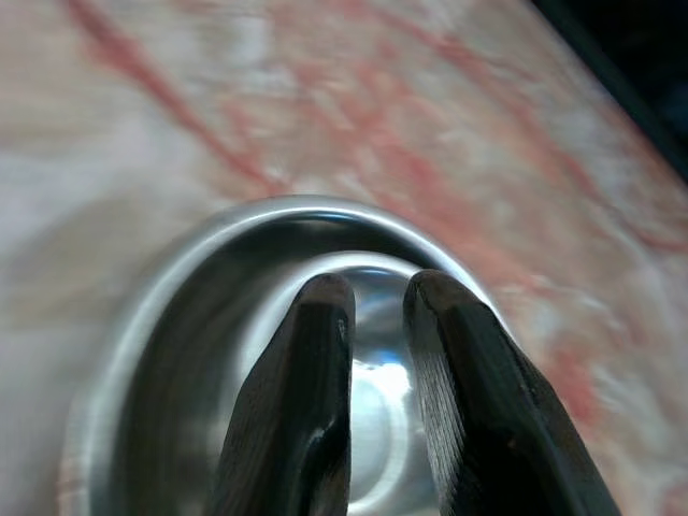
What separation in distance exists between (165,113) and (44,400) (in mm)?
137

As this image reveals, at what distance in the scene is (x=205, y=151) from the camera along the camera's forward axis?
0.691 ft

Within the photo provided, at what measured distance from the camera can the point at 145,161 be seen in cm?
19.0

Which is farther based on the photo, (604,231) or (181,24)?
(604,231)

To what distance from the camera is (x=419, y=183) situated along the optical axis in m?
0.296

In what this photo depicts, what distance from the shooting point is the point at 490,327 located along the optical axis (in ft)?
0.238

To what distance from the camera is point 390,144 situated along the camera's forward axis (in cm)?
29.8

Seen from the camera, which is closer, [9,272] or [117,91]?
[9,272]

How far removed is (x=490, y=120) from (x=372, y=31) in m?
0.138

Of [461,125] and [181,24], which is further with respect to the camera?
[461,125]

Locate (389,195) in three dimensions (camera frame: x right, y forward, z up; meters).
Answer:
(0.025, 0.272, 0.039)

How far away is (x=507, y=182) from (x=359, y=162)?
16.2 centimetres

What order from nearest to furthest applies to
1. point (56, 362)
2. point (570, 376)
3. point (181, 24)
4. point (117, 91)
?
point (56, 362) → point (117, 91) → point (181, 24) → point (570, 376)

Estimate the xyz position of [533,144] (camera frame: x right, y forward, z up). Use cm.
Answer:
(18.7, 44.2, 11.4)

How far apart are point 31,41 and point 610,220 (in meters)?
0.498

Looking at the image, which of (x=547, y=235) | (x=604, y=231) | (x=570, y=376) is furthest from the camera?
(x=604, y=231)

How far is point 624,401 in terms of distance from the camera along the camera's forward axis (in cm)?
31.2

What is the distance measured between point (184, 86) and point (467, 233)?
19.6cm

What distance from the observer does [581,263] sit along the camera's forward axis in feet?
1.231

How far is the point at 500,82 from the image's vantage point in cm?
47.3

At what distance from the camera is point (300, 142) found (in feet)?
0.819

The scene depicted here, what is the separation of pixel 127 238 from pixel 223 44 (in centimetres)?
14.4

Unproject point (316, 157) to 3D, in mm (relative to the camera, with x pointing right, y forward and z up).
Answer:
(-19, 251, 57)
